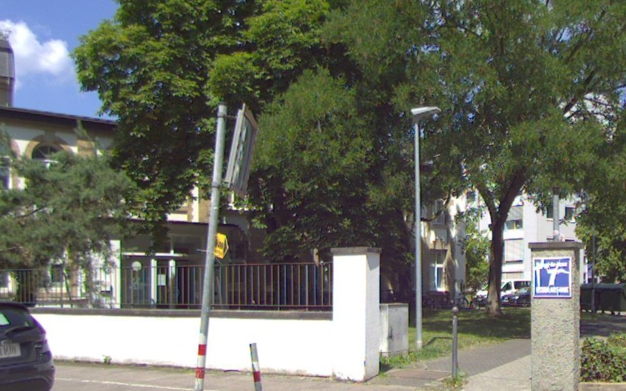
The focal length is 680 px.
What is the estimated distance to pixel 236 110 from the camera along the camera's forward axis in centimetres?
611

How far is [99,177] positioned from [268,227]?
5844 mm

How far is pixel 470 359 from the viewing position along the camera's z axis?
1141 cm

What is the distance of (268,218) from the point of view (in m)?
24.8

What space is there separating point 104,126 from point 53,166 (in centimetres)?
646

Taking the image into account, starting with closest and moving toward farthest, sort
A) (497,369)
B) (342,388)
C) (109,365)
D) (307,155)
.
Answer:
(342,388), (497,369), (109,365), (307,155)

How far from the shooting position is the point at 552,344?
8372 millimetres

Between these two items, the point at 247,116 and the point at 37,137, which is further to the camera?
the point at 37,137

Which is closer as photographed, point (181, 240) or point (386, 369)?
point (386, 369)

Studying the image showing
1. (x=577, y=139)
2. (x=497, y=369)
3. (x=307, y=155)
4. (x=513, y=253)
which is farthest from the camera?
(x=513, y=253)

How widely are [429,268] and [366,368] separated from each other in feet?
95.6

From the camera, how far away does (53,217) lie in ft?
72.3

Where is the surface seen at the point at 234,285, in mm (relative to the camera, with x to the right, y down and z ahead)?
(-3547, 4054, 32021)

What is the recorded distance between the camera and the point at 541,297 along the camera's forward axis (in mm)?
8538

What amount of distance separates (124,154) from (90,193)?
3.24m

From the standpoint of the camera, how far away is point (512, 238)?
64507mm

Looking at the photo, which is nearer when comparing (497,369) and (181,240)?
(497,369)

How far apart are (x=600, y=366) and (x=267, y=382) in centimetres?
469

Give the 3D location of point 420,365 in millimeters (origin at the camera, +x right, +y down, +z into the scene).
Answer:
(1775, 2682, 10946)

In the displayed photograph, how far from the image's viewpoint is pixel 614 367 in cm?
861

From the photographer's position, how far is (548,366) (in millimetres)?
8381

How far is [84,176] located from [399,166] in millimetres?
10451

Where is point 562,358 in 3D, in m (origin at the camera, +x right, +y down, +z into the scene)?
(3.20, 1.99, 8.32)
